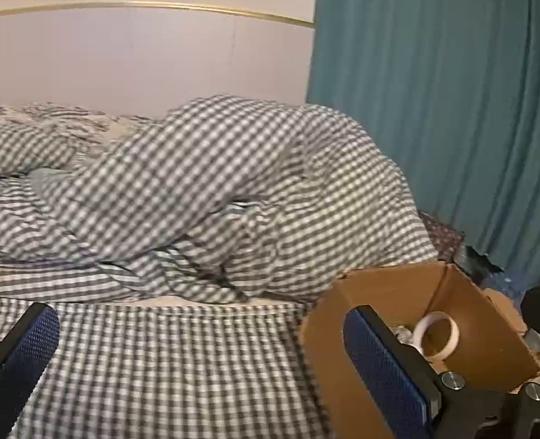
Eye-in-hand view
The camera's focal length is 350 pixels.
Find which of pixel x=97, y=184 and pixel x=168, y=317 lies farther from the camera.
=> pixel x=168, y=317
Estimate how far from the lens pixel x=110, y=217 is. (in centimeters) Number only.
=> 50.4
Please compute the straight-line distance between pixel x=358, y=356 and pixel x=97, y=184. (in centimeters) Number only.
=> 47.6
